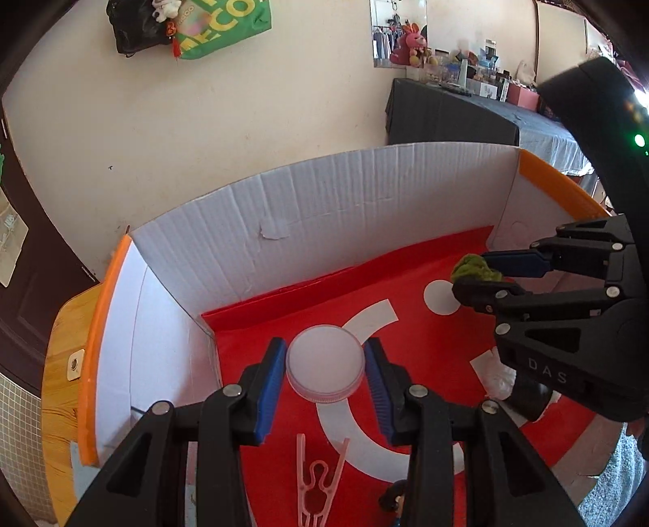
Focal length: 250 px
**Check which of the spot at pixel (514, 401) and the spot at pixel (441, 318) is farther from the camera.**
the spot at pixel (441, 318)

**Is the spot at pixel (514, 238) set back farther from the camera than the spot at pixel (276, 73)? Return a boolean.**
false

**Is the spot at pixel (138, 395) farther from the camera than the spot at pixel (497, 138), or is it the other way around?**
the spot at pixel (497, 138)

**Estimate how far from the lens the spot at pixel (209, 386) is. Answer in cm. Round it. Write numbers in words.**
fourteen centimetres

